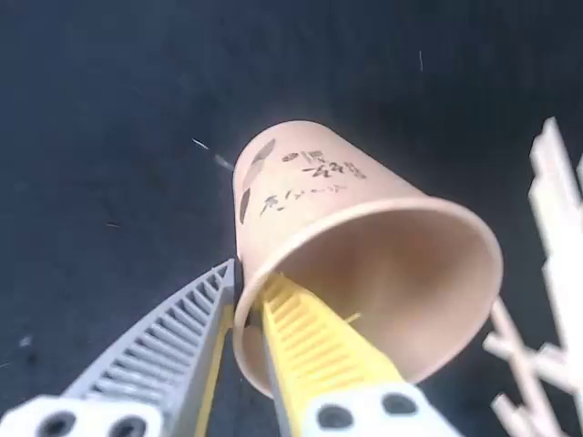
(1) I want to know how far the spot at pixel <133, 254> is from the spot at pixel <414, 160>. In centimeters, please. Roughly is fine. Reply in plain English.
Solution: My estimate is 19 cm.
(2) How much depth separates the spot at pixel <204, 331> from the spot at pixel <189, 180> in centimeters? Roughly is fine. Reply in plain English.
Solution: My estimate is 18 cm.
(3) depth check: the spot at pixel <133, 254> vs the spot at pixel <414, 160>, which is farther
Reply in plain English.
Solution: the spot at pixel <133, 254>
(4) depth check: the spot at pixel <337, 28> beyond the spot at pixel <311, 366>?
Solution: Yes
